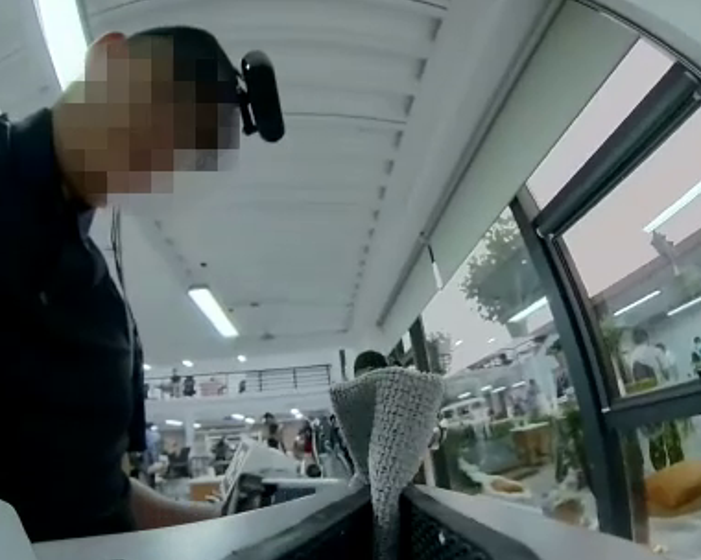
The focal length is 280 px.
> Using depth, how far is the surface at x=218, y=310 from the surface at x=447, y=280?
231.6 cm
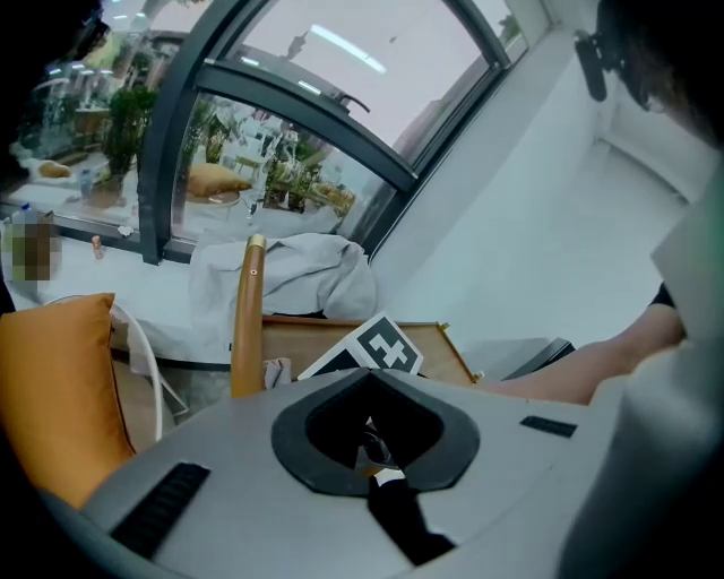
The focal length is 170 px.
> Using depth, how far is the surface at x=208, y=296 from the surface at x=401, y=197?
83.8 cm
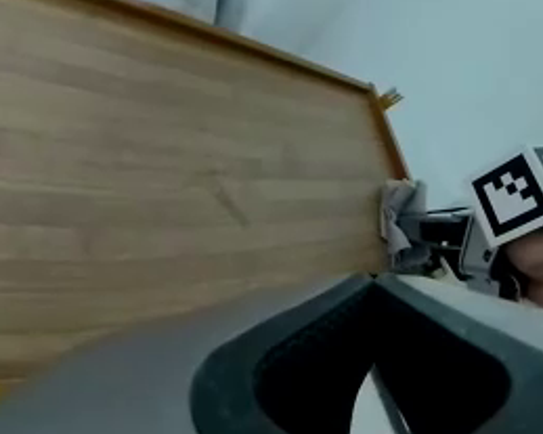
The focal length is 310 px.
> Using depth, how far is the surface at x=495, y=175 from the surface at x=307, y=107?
22.0 cm
